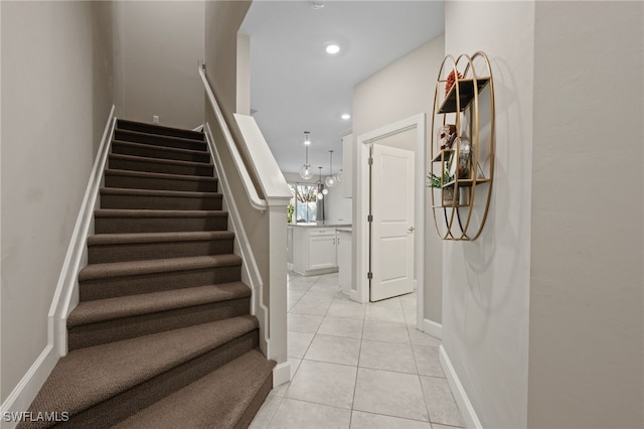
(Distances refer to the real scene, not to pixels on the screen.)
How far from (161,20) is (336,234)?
475 cm

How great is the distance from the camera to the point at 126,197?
2.38 m

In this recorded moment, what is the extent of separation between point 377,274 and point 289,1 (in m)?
2.91

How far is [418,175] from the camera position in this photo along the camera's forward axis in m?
2.85

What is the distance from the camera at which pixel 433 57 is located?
2.58 meters

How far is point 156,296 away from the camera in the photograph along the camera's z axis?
69.2 inches

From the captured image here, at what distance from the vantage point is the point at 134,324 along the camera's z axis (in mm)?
1580

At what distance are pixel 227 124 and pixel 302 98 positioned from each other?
1.57 metres

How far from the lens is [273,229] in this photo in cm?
178

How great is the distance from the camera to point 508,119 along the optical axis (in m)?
1.09

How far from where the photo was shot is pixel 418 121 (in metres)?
2.75

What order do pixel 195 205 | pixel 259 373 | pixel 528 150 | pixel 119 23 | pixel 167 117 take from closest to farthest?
pixel 528 150, pixel 259 373, pixel 195 205, pixel 119 23, pixel 167 117

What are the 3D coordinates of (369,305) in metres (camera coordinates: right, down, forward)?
(0.58, 1.10, 3.41)

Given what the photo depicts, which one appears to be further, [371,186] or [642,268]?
[371,186]

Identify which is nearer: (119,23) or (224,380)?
(224,380)

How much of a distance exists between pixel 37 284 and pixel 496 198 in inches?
78.6

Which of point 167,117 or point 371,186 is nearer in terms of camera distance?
point 371,186

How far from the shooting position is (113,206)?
2336 millimetres

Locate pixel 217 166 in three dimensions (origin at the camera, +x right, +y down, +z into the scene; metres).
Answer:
(-1.14, -0.52, 3.08)

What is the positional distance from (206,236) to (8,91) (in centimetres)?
141

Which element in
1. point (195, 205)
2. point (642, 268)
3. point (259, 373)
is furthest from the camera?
point (195, 205)

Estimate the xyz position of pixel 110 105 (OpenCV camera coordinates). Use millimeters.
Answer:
(-2292, -1181, 3041)

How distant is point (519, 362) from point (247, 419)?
1.24m
